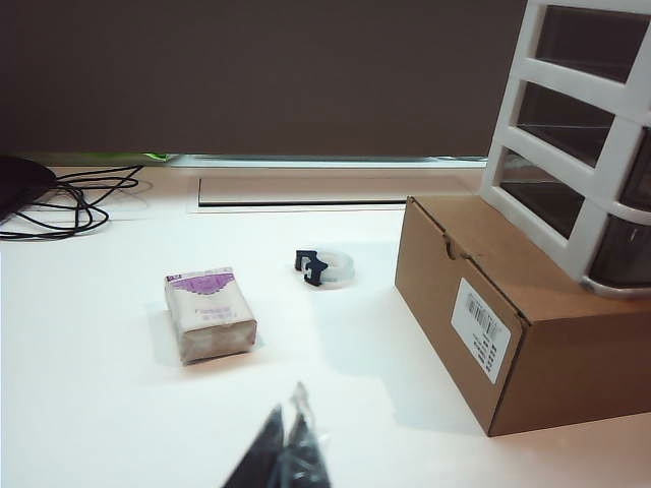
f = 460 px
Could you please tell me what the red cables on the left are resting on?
The cables are actually black; they're on the table.
Which is closer to where the photo was taken from, the surface at x=496, y=21 or the surface at x=149, y=369?
the surface at x=149, y=369
What is the depth value of the small tape roll near x=326, y=266?
around 16.5 in
Is it the box near x=478, y=306 or the surface at x=102, y=192 that's farther from the camera?
the surface at x=102, y=192
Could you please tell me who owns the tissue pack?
Sorry, the photo can't show that.
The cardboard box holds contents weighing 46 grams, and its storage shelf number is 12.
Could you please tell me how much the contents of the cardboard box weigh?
The contents of the cardboard box weigh 46 grams.
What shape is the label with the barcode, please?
The label is rectangular.
